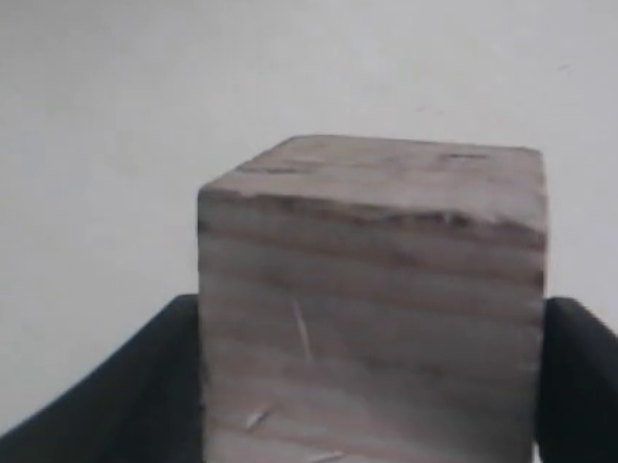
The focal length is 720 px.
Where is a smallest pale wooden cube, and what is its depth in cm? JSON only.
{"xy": [371, 268], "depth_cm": 10.3}
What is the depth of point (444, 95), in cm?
25.0
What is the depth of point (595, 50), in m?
0.245
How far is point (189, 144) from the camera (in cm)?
25.8
